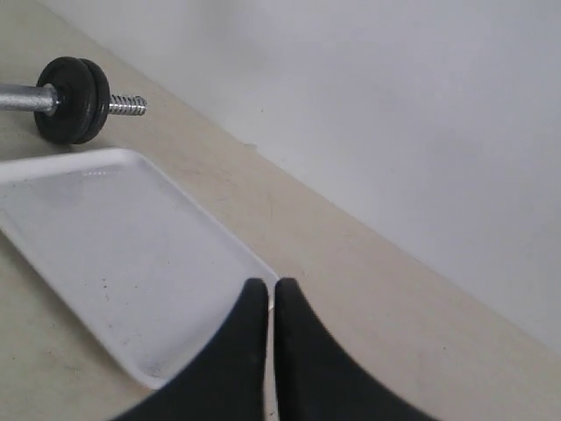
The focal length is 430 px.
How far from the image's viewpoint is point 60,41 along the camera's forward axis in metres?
0.694

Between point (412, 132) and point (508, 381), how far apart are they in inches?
13.37

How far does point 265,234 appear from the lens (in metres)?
0.523

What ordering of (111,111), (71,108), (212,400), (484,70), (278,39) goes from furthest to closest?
(278,39)
(484,70)
(111,111)
(71,108)
(212,400)

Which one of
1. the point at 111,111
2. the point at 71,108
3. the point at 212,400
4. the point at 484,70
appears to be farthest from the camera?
the point at 484,70

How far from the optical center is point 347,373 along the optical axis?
0.073 meters

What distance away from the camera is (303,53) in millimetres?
645

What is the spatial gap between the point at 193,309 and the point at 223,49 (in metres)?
0.457

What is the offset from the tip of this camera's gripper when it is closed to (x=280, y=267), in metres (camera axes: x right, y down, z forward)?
(0.002, 0.052, 0.366)

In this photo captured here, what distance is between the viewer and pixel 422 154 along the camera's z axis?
2.048ft

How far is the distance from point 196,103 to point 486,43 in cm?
44.3

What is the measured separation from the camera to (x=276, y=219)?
56.7 centimetres

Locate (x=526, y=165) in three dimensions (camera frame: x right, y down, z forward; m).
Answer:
(0.328, -0.036, 0.579)

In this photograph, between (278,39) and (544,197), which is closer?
(544,197)

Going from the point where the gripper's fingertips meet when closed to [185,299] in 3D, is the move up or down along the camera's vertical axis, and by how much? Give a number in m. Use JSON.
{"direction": "down", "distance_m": 0.061}

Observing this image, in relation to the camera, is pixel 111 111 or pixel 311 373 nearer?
pixel 311 373

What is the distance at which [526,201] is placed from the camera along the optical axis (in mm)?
592

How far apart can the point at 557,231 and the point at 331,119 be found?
0.345 m

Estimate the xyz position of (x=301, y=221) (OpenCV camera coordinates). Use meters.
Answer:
(0.030, 0.040, 0.595)

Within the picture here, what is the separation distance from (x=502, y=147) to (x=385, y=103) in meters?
0.166

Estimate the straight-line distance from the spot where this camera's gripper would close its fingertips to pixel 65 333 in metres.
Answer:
0.241

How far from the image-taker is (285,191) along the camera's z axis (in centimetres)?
64.7

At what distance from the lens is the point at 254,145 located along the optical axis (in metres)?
0.718

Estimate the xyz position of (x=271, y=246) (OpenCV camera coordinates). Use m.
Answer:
(-0.010, 0.063, 0.510)

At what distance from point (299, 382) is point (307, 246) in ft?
1.580

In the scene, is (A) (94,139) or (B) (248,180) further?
(B) (248,180)

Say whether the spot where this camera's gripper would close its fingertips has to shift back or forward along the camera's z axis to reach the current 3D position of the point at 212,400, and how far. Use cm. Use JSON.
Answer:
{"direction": "back", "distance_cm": 5.7}
